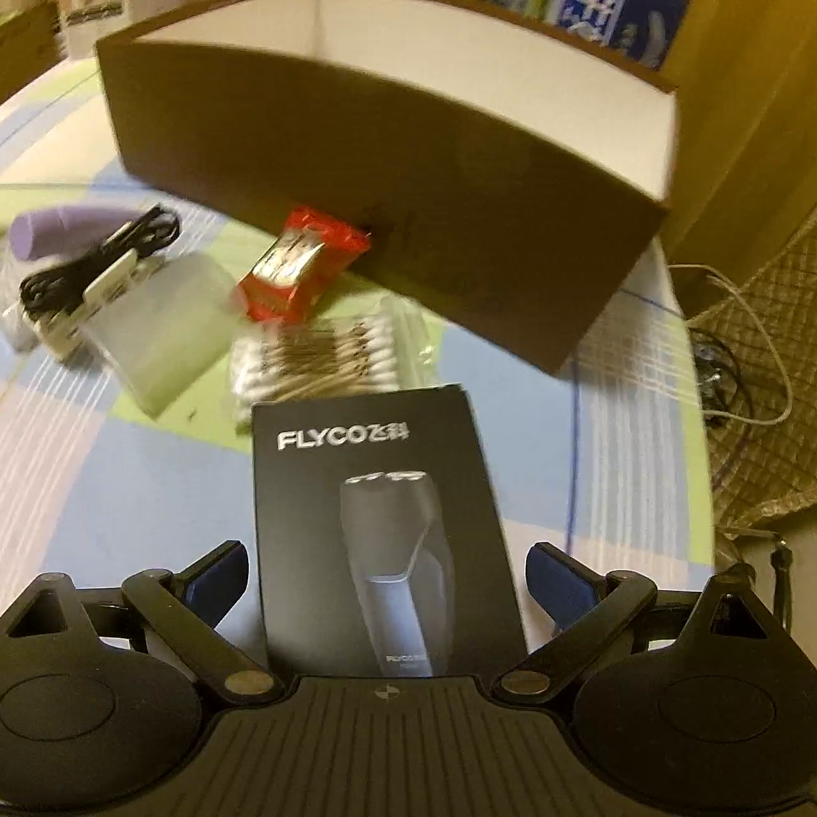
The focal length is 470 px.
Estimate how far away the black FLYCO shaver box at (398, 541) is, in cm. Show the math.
Actual span ~ 7.7 cm
Opposite edges: (258, 555), (501, 531)
Span in the image = sqrt((501 - 258)**2 + (555 - 531)**2) = 244 px
Distance from the camera = focal length * actual span / span in the image = 470 * 7.7 / 244 = 14.8 cm
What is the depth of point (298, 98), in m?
0.167
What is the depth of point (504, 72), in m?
0.297
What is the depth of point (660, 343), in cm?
25.9
